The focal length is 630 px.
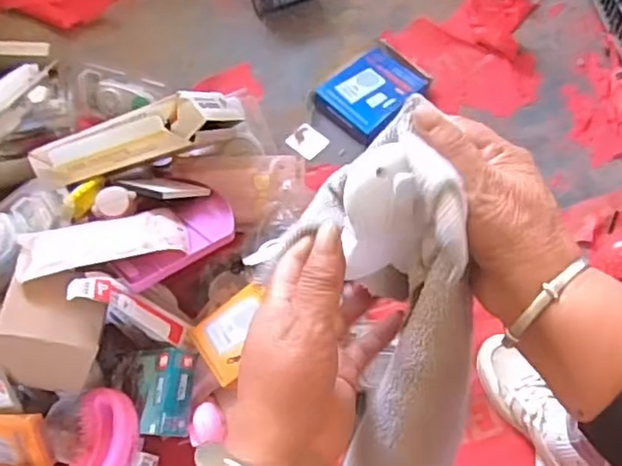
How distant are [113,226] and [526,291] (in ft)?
2.047

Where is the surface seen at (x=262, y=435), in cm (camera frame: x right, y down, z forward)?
(-2.2, 9.5, 28.8)

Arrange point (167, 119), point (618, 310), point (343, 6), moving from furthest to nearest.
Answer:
point (343, 6)
point (167, 119)
point (618, 310)

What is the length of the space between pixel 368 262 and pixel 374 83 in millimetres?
693

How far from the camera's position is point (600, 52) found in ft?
3.287

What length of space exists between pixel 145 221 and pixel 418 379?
562 mm

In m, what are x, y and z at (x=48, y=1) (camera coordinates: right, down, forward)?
(-0.437, -0.386, 1.161)

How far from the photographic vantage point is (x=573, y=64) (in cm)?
101.9

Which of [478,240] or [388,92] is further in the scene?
[388,92]

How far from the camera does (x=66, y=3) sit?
115.4 centimetres

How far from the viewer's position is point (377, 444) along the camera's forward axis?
1.158 ft

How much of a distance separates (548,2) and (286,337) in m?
0.985

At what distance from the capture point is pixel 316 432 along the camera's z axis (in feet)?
0.996

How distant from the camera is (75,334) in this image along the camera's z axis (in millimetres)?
720

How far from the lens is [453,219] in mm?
298

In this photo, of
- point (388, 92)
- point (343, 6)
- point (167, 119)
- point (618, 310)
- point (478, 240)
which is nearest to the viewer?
point (618, 310)

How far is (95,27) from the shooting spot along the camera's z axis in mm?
1168

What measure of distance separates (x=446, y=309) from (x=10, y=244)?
26.71 inches

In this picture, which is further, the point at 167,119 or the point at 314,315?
the point at 167,119

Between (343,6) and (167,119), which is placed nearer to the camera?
(167,119)

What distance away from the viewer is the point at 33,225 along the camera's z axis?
85.3 cm

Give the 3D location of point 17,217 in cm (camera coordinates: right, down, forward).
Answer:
(-37.3, -1.6, 85.7)

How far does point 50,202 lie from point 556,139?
2.441ft
